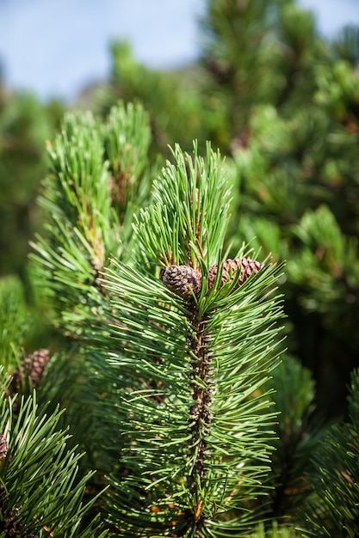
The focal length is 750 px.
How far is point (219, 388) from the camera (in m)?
0.584
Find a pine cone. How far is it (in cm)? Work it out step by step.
Position in the image: (233, 270)
Edges: (208, 277), (261, 264)
Size in the image = √((261 - 208)² + (277 - 264)²) = 55 px
Physical size ≈ 4.0 cm
Depth = focal length · physical size / size in the image = 750 · 4.0 / 55 = 54.5 cm
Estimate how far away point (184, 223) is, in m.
0.554
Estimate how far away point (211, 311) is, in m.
0.567
